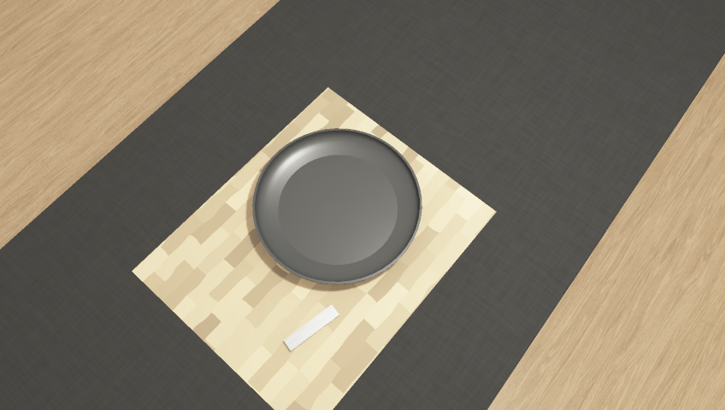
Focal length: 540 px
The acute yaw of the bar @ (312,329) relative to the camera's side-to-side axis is 37°.
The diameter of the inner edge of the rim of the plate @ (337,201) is 26.5 cm.
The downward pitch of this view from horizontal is 67°.
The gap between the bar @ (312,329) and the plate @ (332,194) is 3.2 cm.
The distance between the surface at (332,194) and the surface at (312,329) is 22.4 cm.
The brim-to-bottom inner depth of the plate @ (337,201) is 2.5 cm.
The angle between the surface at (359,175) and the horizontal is 0°.
